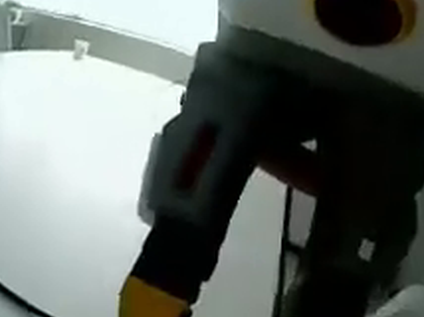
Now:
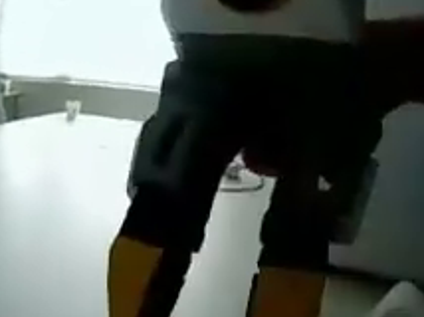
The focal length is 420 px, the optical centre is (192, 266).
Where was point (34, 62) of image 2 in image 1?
out of view
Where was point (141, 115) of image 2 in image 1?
[148, 72]
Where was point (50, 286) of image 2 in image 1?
[37, 221]
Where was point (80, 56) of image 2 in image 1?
out of view
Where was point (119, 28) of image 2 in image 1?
out of view
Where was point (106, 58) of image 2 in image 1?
[122, 4]
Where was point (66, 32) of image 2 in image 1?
out of view
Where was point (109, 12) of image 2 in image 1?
out of view
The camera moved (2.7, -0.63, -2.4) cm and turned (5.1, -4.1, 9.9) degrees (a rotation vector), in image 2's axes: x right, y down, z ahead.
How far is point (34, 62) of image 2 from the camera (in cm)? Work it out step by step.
Same point in image 1: out of view, so can't triangulate
Depth by eye ≈ 248.6 cm
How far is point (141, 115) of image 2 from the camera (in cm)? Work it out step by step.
Same point in image 1: (148, 72)
Lens distortion: too large to triangulate
Depth by eye ≈ 243.5 cm
